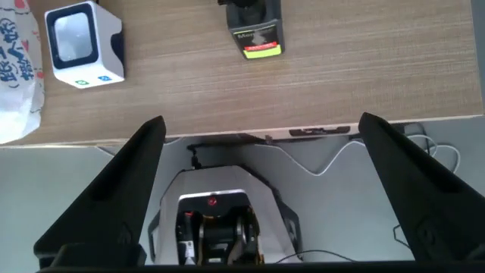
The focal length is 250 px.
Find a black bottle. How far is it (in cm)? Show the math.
Position in the image: (256, 26)
Edge pixels: (229, 30), (282, 25)
Size in the image = √((282 - 229)² + (30 - 25)²) = 53 px
Actual size ≈ 6.5 cm
Depth = focal length × actual size / size in the image = 250 × 6.5 / 53 = 30.7 cm
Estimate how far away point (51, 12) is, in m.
0.387
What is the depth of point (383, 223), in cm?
96.8
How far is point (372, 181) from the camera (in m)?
1.000
